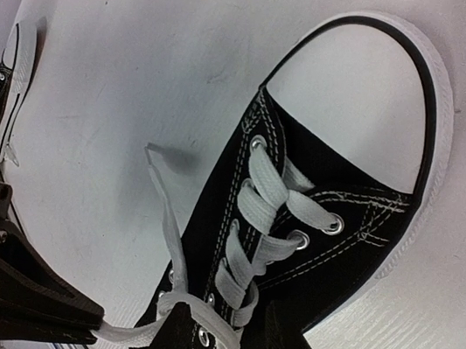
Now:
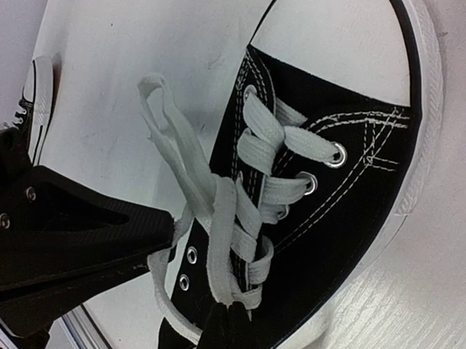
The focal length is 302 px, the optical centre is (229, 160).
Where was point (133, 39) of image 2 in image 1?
[128, 26]
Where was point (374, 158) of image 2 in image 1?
[368, 235]
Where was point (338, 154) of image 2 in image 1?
[335, 224]
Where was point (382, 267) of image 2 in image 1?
[350, 309]
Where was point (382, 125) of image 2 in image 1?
[383, 209]
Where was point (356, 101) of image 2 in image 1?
[365, 183]
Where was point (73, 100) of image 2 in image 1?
[55, 74]
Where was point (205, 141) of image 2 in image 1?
[195, 157]
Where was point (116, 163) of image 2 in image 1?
[96, 153]
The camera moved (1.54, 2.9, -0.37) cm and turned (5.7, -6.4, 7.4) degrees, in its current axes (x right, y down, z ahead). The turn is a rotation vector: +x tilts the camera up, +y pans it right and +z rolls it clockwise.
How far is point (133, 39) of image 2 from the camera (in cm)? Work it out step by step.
Same point in image 1: (128, 26)
Lens distortion: too large to triangulate
Estimated depth ≈ 23.8 cm
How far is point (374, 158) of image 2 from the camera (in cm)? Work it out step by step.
Same point in image 1: (368, 235)
Lens distortion: too large to triangulate
Estimated depth ≈ 9.2 cm
